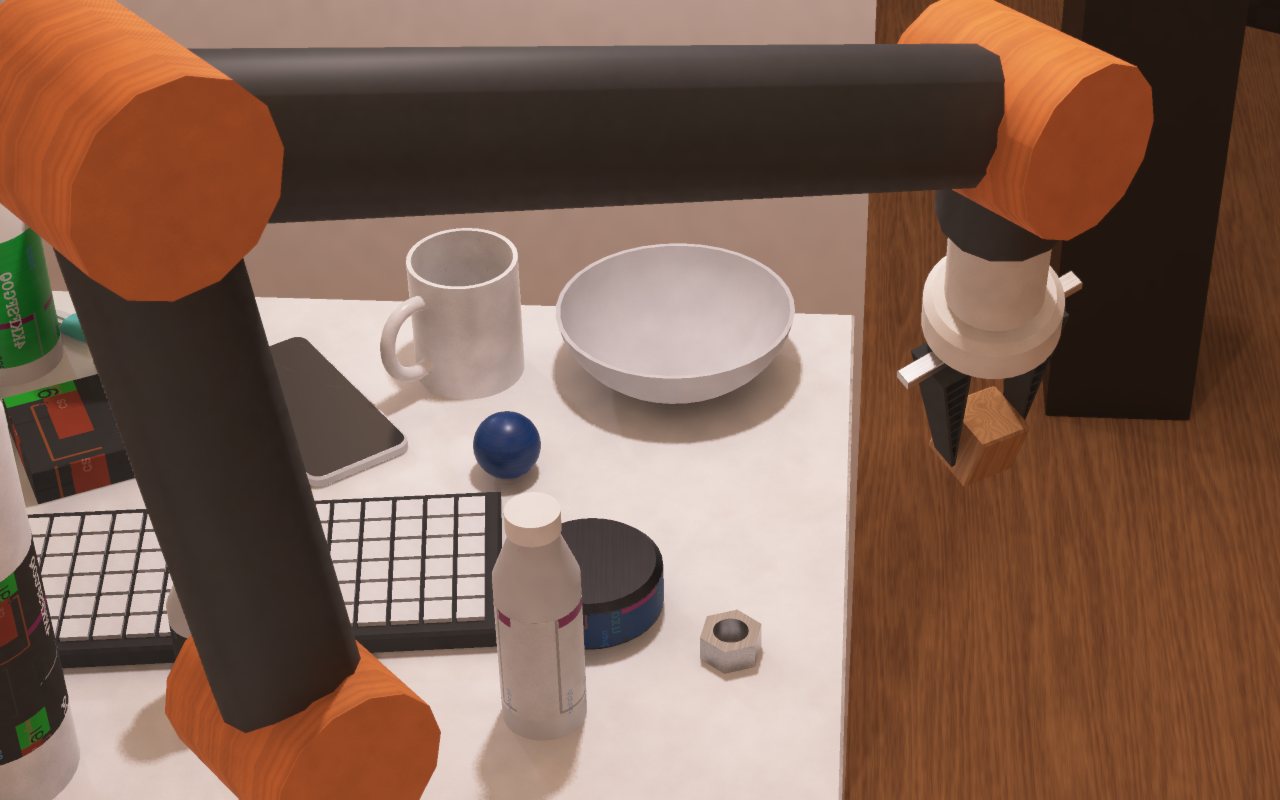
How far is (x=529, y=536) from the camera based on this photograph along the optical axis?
1247mm

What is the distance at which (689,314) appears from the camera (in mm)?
1636

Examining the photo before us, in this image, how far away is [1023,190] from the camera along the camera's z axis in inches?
41.75

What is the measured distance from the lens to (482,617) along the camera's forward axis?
4.532 feet

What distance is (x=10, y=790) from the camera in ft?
4.17

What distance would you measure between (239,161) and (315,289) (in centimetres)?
122.8

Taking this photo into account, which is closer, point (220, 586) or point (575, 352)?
point (220, 586)

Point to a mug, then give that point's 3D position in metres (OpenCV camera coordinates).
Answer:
[460,320], at (-0.116, -0.051, 1.542)

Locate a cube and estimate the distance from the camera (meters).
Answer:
[987, 437], 1.318 meters

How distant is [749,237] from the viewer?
200.3cm

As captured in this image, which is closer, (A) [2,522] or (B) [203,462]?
(B) [203,462]

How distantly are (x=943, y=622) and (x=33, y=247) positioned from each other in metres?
1.31

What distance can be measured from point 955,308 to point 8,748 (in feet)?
1.78

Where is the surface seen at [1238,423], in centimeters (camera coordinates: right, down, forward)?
(72.0, 2.8, 288.1)

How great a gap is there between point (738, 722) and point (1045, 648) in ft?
4.26

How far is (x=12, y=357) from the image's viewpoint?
1590 mm

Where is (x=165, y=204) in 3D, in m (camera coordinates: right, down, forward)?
(-0.166, -0.069, 0.840)

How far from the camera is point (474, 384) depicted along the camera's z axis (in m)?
1.57

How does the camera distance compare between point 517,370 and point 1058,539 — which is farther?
point 1058,539
